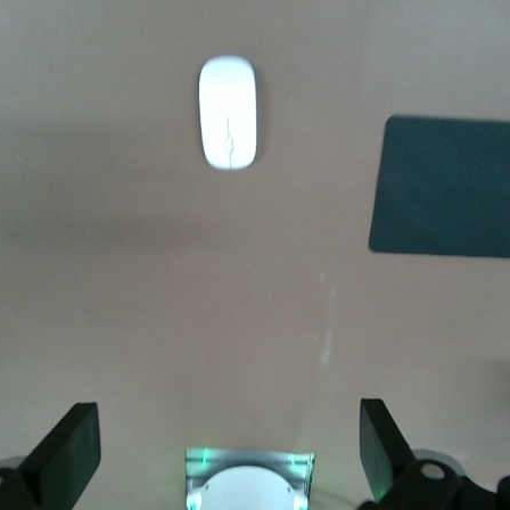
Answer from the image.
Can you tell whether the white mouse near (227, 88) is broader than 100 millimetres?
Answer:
No
